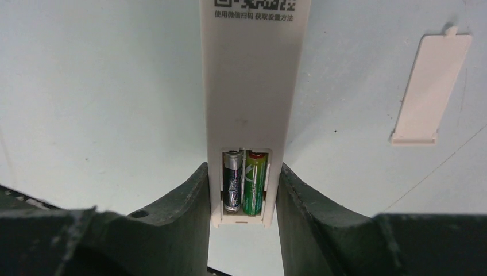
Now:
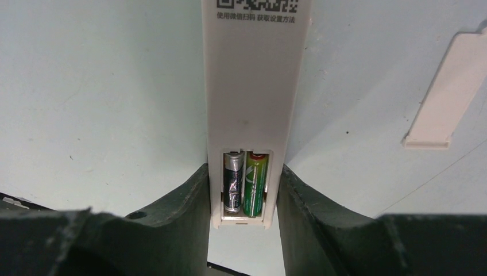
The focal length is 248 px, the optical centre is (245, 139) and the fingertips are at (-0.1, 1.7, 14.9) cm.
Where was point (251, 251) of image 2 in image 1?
[253, 254]
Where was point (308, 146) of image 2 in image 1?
[299, 145]
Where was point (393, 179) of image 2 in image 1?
[387, 177]
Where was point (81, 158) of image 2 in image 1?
[95, 161]
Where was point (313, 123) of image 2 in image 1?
[302, 122]
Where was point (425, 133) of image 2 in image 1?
[411, 129]
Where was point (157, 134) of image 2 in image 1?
[164, 134]
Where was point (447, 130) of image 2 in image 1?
[432, 127]
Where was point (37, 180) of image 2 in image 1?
[57, 182]
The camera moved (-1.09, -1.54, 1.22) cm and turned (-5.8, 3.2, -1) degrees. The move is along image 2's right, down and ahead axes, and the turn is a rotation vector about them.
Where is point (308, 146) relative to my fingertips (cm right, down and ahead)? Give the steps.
Match in image 1: (299, 145)
Lens distortion: small
With the camera's turn undone = (299, 145) rotated by (5.8, -3.2, 1) degrees = (285, 121)
Parallax in y = 121 - 146 = -25 px
Pixels from centre = 121 - 139 = -18 px
Depth = (focal length × move down - pixels from centre × move ahead) / parallax = (248 × (-1.54) - (-18) × 1.22) / (-25) = (-381.92 - (-21.96)) / (-25) = -359.96 / (-25) = 14.4 cm
Right of the camera = (x - centre x) × depth / focal length = (308 - 245) × 14.4 / 248 = 3.7 cm
Down from the camera = (y - centre y) × depth / focal length = (146 - 139) × 14.4 / 248 = 0.4 cm
From the fingertips = (right, down, depth) - fingertips = (3.7, 0.4, 14.4) - (-0.1, 1.7, 14.9) = (3.8, -1.3, -0.5) cm
Is that point where the fingertips would close? maybe
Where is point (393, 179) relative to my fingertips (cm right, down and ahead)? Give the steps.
Match in image 1: (387, 177)
Lens distortion: small
With the camera's turn undone = (387, 177) rotated by (5.8, -3.2, 1) degrees = (367, 153)
Parallax in x = 367 - 393 = -26 px
Pixels from centre = 367 - 245 = 122 px
Depth = (focal length × move right - pixels from centre × move ahead) / parallax = (248 × (-1.09) - 122 × 1.22) / (-26) = (-270.32 - 148.84) / (-26) = -419.16 / (-26) = 16.1 cm
Right of the camera = (x - centre x) × depth / focal length = (393 - 245) × 16.1 / 248 = 9.6 cm
Down from the camera = (y - centre y) × depth / focal length = (179 - 139) × 16.1 / 248 = 2.6 cm
From the fingertips = (right, down, depth) - fingertips = (9.6, 2.6, 16.1) - (-0.1, 1.7, 14.9) = (9.7, 0.9, 1.2) cm
Is that point where the fingertips would close? no
